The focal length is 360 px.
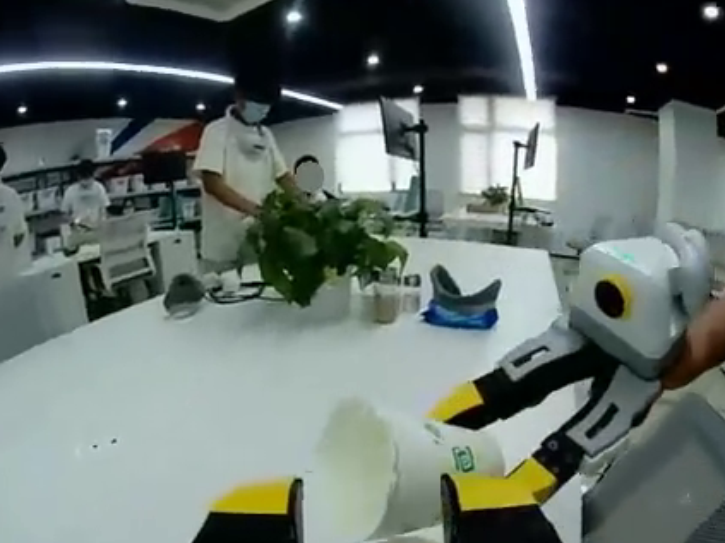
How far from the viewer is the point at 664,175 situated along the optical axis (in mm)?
3526

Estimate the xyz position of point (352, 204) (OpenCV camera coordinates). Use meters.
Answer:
(-0.024, -0.158, 0.848)

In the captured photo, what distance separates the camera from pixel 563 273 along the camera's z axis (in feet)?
13.718

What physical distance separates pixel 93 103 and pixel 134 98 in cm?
70.1

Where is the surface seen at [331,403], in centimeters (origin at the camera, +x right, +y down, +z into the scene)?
(-4.8, 20.1, 52.9)

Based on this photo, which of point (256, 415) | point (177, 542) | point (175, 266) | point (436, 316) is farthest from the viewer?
point (175, 266)

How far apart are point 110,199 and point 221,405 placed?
5257 millimetres

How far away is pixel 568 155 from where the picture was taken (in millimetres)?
4534

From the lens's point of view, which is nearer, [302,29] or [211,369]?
[211,369]

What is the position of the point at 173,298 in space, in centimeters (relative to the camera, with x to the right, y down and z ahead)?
(-51.3, 6.5, 89.2)

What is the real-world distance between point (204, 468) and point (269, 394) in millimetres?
187

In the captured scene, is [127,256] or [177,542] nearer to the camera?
[177,542]

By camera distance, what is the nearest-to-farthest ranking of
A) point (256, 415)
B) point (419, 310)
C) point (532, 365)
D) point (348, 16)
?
1. point (532, 365)
2. point (256, 415)
3. point (419, 310)
4. point (348, 16)

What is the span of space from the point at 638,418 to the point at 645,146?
19.111 ft

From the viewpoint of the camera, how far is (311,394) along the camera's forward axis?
55.1 centimetres

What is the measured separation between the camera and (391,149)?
2.118m

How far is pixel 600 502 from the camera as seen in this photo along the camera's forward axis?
276 mm

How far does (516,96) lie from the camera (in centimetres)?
483.4

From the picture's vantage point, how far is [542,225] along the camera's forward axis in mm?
3053

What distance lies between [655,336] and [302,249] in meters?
0.665

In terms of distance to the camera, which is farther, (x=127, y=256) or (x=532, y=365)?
(x=127, y=256)

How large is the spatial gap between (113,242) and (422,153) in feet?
8.142

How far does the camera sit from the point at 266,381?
59.3 cm
